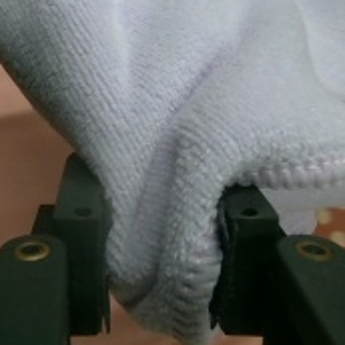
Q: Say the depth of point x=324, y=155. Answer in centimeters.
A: approx. 9.5 cm
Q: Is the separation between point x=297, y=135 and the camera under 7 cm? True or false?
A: false
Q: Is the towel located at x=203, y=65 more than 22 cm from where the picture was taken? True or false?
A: false
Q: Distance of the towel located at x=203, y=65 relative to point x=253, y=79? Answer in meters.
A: approx. 0.012 m
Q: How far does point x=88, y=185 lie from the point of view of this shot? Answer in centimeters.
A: approx. 8.8 cm
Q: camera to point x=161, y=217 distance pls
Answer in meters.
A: approx. 0.090 m
